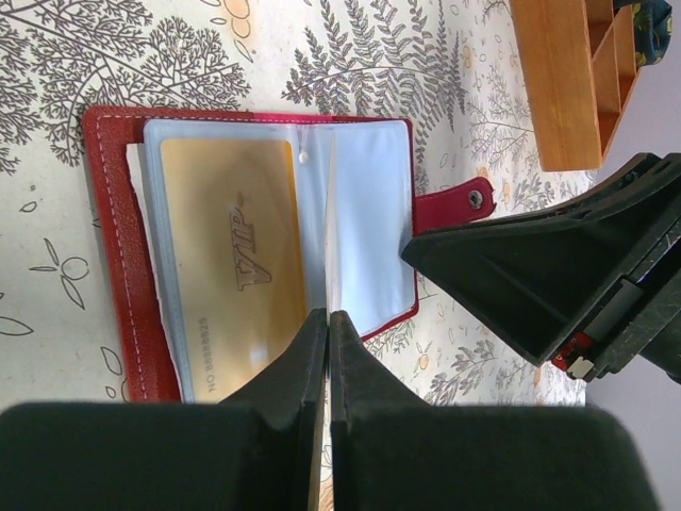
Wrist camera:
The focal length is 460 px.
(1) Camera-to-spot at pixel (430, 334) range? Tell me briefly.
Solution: Maybe 27.7 centimeters.
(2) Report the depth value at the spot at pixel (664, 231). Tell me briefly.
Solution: Maybe 17.2 centimeters.
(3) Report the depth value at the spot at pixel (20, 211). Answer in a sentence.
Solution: I'd say 11.5 centimeters.
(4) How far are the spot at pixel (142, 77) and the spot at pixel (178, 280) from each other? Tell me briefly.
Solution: About 6.2 centimeters.
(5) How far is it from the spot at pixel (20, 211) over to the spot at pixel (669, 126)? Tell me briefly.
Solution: Looks like 68.7 centimeters.
